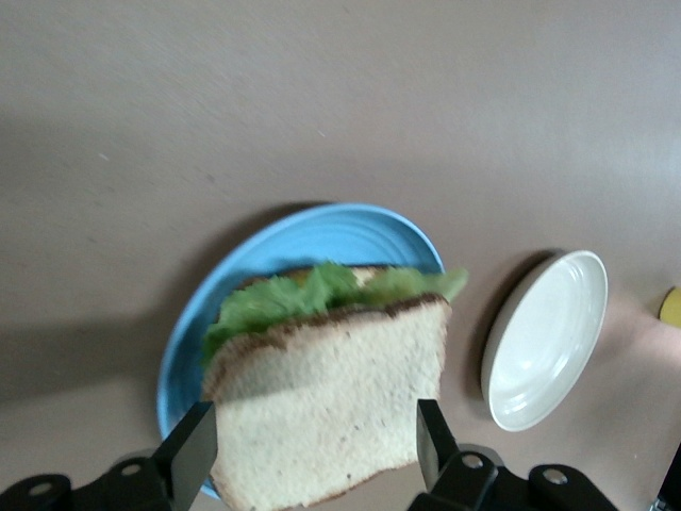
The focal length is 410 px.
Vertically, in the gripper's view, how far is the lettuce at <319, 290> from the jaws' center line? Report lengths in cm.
up by 4.1
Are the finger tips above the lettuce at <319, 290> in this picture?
no
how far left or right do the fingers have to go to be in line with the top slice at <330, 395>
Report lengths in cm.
right by 0.4
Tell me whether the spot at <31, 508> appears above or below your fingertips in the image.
below
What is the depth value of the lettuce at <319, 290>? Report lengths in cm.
22.1
